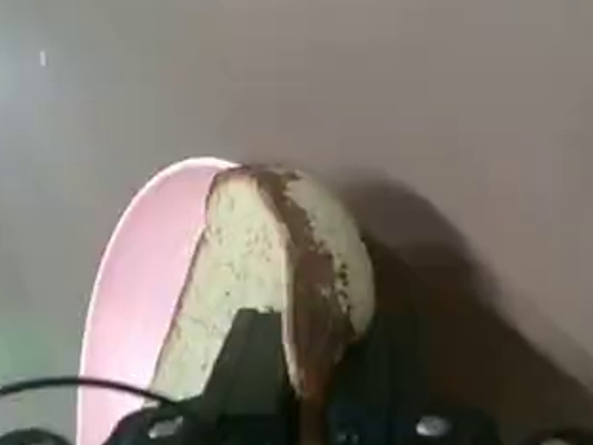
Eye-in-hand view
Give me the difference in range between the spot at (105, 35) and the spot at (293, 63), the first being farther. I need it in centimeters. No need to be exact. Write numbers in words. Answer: Fifteen centimetres
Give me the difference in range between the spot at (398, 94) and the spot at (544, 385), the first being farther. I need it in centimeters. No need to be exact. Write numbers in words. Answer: Four centimetres
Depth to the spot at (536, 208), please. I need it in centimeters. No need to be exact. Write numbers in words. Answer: Eighteen centimetres
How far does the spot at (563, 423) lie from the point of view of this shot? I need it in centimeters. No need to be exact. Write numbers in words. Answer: Seventeen centimetres
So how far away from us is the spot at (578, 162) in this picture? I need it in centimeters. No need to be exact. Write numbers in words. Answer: Seventeen centimetres
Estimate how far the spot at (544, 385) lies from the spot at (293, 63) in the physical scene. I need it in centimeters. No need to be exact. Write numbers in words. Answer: Fourteen centimetres
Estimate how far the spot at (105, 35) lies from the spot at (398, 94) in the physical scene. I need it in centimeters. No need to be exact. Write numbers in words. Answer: Twenty-five centimetres
